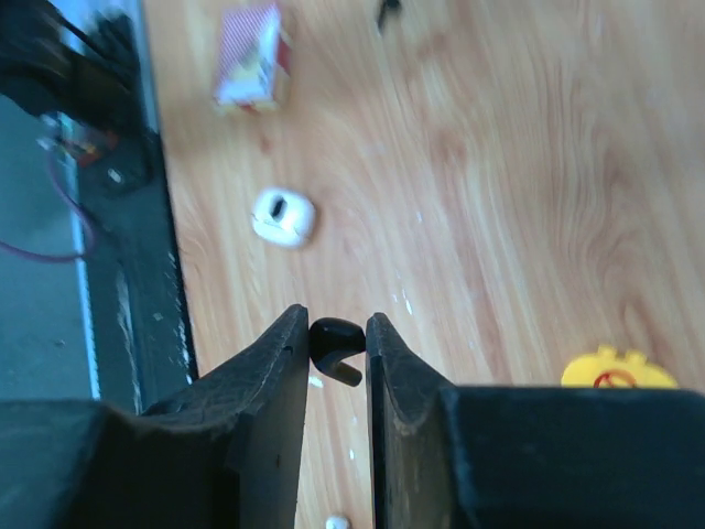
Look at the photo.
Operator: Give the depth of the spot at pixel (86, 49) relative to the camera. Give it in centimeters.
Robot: 49.8 centimeters.
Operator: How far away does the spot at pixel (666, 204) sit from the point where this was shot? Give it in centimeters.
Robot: 30.4 centimeters.
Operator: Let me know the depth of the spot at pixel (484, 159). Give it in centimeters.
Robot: 35.3 centimeters.
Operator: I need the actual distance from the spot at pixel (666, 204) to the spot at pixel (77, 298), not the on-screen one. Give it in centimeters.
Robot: 54.9 centimeters.
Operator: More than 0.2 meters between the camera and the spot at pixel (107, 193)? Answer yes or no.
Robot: Yes.
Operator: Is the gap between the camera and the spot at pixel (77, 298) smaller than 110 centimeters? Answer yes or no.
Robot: Yes.
